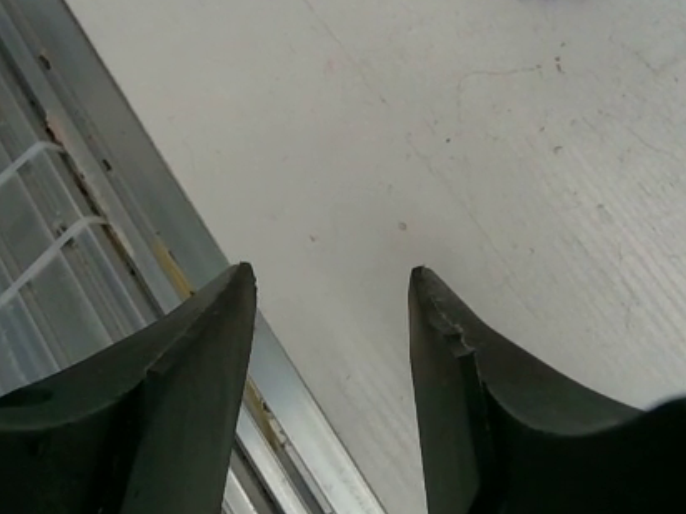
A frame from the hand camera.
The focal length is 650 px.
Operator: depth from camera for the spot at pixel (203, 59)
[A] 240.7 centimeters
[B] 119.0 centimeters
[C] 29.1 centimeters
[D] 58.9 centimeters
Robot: C
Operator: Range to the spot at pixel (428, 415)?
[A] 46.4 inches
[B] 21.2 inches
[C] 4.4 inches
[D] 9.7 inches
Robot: C
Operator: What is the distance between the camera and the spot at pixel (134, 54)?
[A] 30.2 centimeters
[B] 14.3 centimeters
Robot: A
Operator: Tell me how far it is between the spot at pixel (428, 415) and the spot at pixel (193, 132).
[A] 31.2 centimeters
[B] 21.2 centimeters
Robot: B
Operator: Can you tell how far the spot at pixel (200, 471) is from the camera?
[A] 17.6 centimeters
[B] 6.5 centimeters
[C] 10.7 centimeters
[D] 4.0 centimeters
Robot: C
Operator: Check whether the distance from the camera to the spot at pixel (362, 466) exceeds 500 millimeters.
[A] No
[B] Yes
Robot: A
